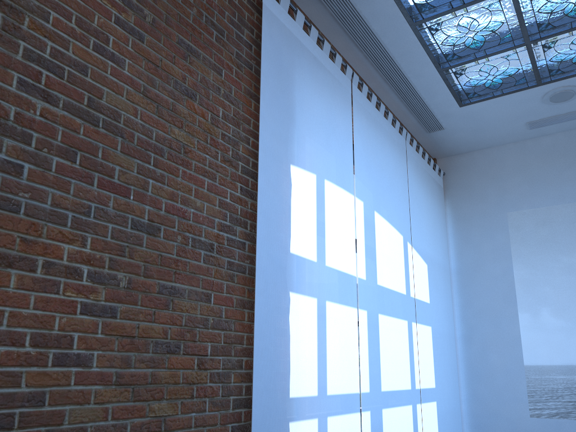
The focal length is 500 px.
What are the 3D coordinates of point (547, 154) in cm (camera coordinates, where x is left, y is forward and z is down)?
(-311, 598, -97)

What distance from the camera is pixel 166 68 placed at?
2.52 m

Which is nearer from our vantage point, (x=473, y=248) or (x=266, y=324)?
(x=266, y=324)

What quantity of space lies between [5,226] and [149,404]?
94cm

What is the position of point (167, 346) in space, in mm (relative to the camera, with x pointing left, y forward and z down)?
(551, 2275, 506)

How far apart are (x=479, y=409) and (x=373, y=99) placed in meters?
3.73

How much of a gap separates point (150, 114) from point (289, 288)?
131 centimetres

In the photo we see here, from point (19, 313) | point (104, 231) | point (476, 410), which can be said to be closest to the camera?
point (19, 313)

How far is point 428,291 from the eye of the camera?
212 inches

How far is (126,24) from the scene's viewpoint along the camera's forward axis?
2333 millimetres

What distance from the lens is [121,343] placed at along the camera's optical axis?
2.07 m

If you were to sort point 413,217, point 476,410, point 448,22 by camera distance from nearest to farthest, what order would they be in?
point 448,22
point 413,217
point 476,410

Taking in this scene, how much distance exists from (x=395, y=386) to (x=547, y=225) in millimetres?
2961

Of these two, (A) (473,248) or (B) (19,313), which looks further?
(A) (473,248)

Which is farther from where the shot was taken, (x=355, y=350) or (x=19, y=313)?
(x=355, y=350)

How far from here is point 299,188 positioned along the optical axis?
334cm

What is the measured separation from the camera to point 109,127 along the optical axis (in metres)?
2.17

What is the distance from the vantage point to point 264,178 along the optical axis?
3000 millimetres

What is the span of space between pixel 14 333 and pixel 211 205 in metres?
1.21

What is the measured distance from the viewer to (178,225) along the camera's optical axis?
244 centimetres

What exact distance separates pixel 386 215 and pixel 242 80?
6.91 feet

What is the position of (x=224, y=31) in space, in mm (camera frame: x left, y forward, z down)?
(380, 2993, -1229)

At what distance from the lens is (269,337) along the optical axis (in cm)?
282
